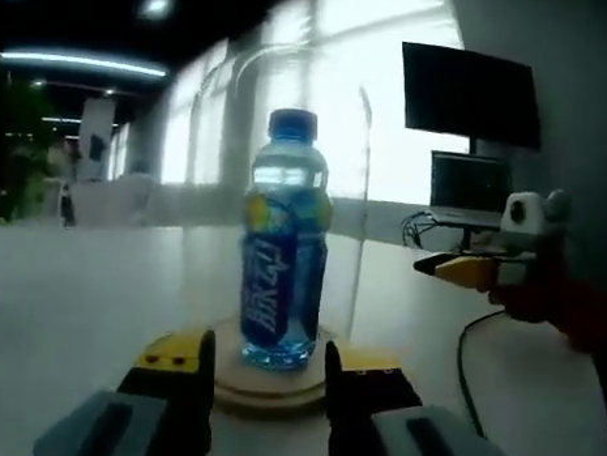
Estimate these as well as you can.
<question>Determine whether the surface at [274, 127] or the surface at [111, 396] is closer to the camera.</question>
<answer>It looks like the surface at [111, 396] is nearer.</answer>
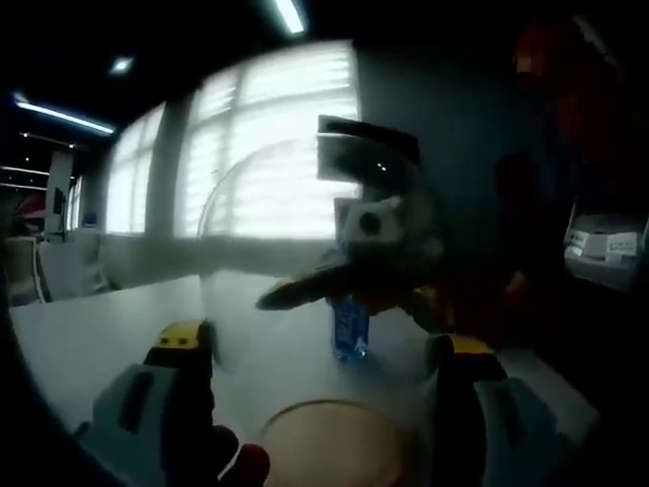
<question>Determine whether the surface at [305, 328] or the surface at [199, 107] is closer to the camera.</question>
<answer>It looks like the surface at [305, 328] is nearer.</answer>
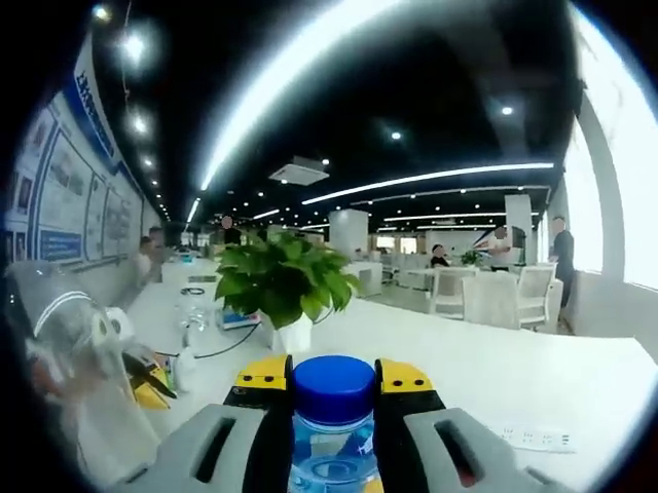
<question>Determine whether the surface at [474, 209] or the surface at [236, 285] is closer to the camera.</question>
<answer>It looks like the surface at [236, 285] is nearer.</answer>
